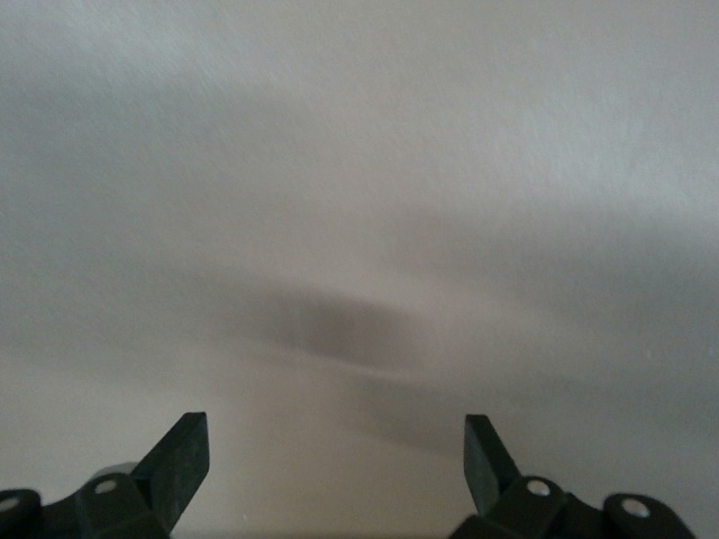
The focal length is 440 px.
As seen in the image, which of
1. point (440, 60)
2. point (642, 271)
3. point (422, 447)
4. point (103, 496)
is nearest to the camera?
point (103, 496)

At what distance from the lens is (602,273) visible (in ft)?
0.641

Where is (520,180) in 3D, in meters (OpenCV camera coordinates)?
(0.067, -0.040, 0.185)

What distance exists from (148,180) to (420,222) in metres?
0.121

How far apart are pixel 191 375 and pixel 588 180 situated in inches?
8.11

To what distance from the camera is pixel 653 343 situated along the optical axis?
20.4 cm

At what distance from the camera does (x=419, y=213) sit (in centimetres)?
19.1

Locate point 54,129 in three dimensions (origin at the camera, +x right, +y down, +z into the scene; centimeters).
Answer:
(-13.3, -6.2, 18.6)

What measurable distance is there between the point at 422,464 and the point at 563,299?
11.1 centimetres

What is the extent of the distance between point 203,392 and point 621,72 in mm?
236

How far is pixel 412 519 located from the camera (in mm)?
239

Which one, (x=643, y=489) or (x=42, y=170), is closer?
(x=42, y=170)

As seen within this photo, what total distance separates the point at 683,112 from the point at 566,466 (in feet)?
0.574

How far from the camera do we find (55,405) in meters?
0.226

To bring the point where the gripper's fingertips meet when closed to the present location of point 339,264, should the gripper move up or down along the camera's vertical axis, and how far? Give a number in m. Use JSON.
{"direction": "up", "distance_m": 0.067}

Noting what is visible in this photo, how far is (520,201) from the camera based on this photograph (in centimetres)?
18.8

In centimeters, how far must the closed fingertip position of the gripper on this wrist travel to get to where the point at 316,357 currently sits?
5.4

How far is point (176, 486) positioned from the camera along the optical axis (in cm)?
12.7

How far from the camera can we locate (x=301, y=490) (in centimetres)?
23.6

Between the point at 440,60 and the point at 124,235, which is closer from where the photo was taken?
the point at 440,60

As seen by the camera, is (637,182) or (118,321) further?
(118,321)

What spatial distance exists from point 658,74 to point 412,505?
0.767 ft

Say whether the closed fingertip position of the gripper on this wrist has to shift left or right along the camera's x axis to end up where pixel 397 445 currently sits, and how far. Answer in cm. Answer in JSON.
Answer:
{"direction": "right", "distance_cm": 2.8}

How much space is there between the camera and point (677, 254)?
0.627ft

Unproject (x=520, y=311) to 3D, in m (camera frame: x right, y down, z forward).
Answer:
(0.073, 0.017, 0.202)

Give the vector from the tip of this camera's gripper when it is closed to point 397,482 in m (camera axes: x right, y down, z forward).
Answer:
(0.029, 0.049, 0.068)

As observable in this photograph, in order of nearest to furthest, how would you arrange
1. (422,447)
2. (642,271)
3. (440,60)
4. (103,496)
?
(103,496), (440,60), (642,271), (422,447)
